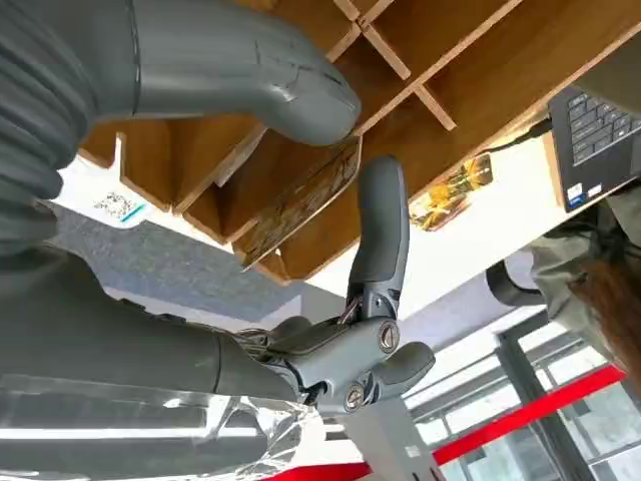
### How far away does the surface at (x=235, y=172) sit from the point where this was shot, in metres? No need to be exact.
I'd say 0.20 m.

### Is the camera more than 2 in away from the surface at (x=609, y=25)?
Yes.

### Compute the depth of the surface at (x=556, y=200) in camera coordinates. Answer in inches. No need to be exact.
20 in.

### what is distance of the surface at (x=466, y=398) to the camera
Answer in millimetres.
Maybe 3498 mm.

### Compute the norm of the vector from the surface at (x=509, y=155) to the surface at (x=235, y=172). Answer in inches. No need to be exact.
It's about 12 in.

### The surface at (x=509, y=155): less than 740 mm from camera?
Yes.

